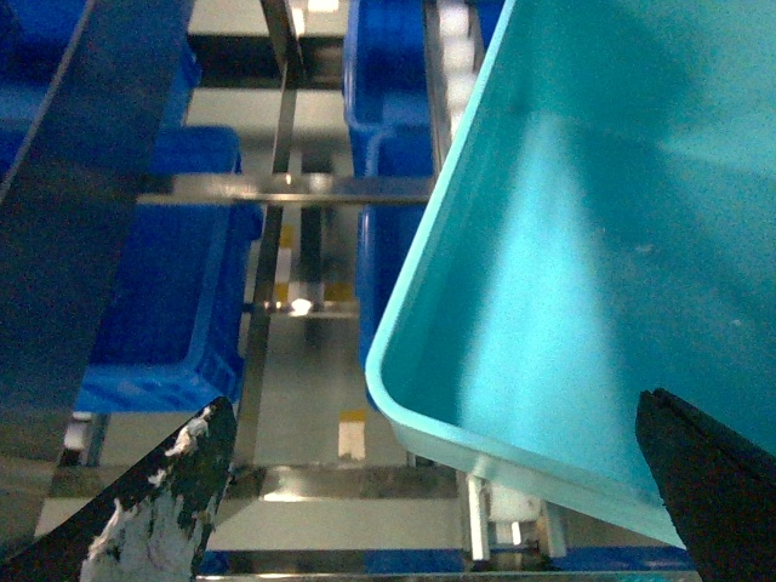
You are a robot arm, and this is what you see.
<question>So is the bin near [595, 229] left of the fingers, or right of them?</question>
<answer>Right.</answer>
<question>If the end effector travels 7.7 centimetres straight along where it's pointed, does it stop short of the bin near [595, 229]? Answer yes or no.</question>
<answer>Yes.</answer>
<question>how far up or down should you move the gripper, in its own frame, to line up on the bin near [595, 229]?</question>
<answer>Down: 3.5 centimetres.</answer>
